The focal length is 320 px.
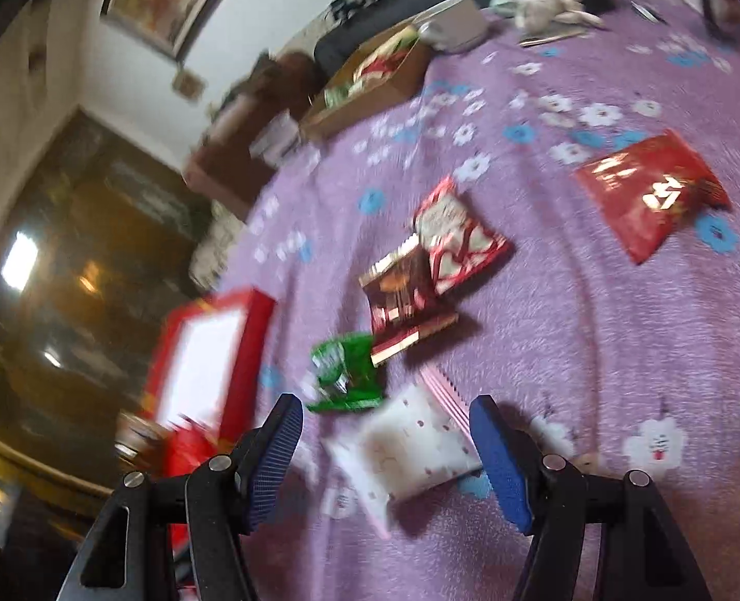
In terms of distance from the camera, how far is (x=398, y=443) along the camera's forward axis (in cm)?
13.0

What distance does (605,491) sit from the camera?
0.06 metres

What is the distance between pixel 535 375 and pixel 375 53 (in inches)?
22.35

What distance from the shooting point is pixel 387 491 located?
0.12m

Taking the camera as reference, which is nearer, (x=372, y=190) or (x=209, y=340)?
(x=372, y=190)

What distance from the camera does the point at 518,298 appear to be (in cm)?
13.2

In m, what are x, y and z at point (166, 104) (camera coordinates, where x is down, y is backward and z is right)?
(-1.682, -1.895, -1.732)

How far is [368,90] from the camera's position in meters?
0.31

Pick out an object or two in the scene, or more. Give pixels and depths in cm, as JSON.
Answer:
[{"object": "dark brown packet", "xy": [399, 292], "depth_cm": 15.9}, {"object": "red foil packet", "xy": [643, 194], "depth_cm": 9.3}, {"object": "green packet", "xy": [345, 369], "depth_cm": 15.8}]

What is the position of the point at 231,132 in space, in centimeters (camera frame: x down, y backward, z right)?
(-72.7, -113.5, -59.7)

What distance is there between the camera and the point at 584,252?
0.12 metres

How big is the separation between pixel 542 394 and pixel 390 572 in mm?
105

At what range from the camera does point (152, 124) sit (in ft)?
7.03

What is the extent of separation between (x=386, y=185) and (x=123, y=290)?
3115mm

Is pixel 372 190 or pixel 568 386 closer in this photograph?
pixel 568 386

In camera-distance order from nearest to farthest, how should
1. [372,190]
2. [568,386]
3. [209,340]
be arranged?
[568,386], [372,190], [209,340]

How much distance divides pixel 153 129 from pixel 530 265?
3.44 m

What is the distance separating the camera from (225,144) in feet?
3.70
